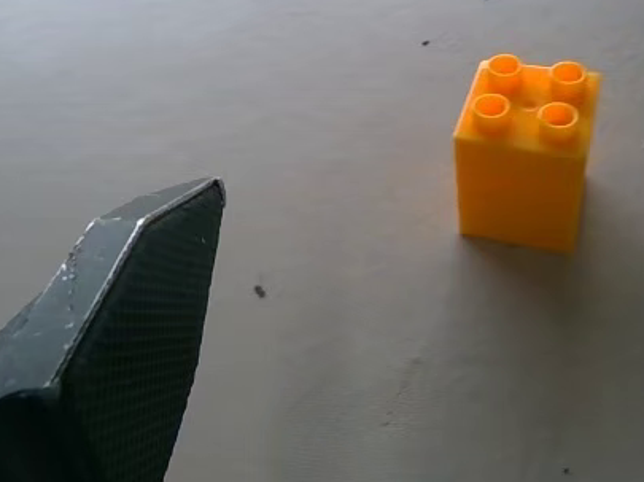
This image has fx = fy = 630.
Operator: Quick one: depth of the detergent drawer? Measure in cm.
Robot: not in frame
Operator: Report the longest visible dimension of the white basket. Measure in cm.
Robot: no white basket visible
